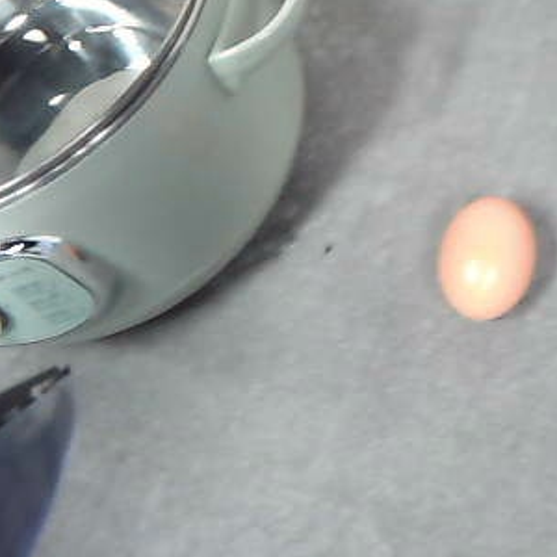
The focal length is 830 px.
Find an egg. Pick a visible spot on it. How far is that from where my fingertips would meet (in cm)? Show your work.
Where the fingertips would meet: at (381, 388), depth ~ 13.4 cm
Egg: at (489, 240), depth ~ 37.2 cm
Forward = object depth - fingertip depth = 37.2 - 13.4 = 23.8 cm
Right of the fingertips ~ 4.8 cm
Down from the fingertips ~ -2.0 cm
Distance = sqrt(forward**2 + right**2 + down**2) = sqrt(23.8**2 + 4.8**2 + (-2.0)**2) = 24.4 cm
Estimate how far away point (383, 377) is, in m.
0.393
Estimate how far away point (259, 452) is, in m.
0.390
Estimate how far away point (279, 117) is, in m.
0.411
